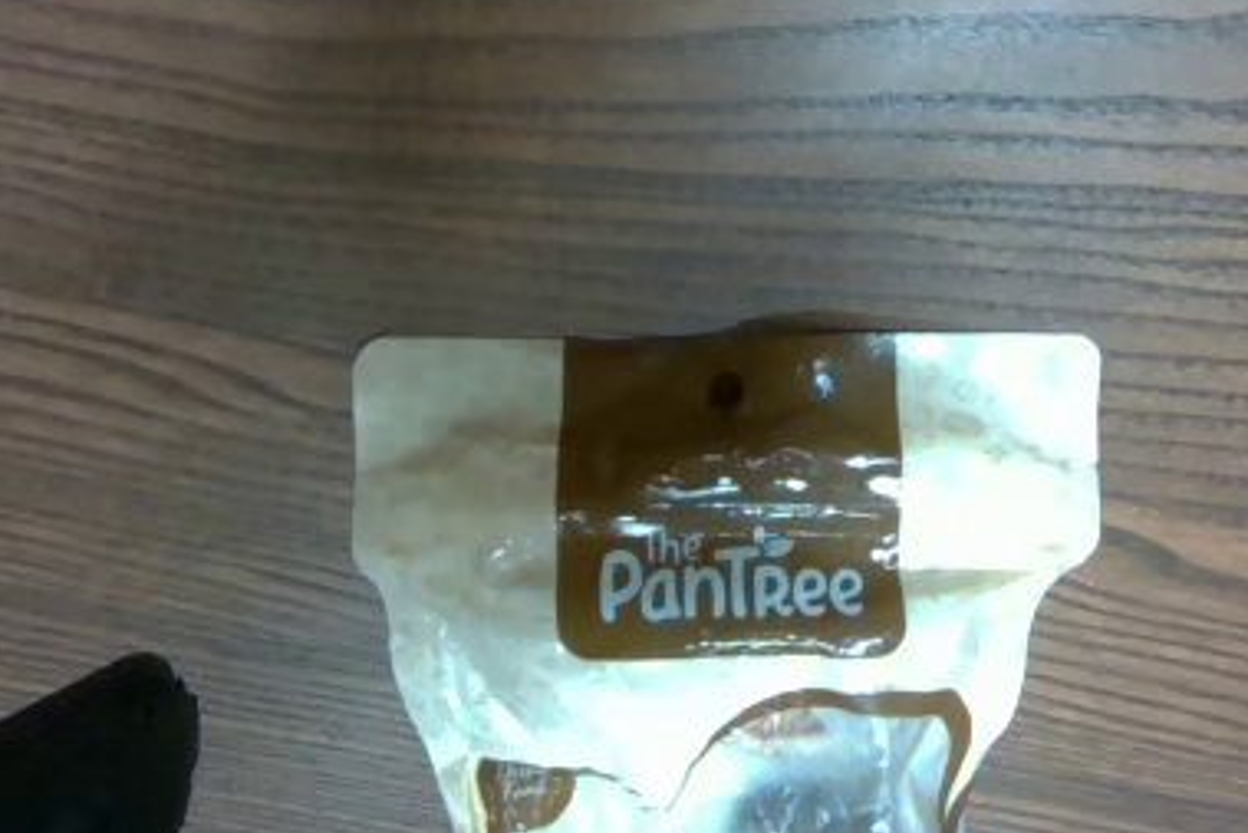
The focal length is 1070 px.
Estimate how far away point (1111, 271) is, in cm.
22.2
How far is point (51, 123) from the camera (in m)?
0.212
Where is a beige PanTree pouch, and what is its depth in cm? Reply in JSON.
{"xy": [719, 538], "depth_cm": 21.5}
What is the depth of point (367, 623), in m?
0.246
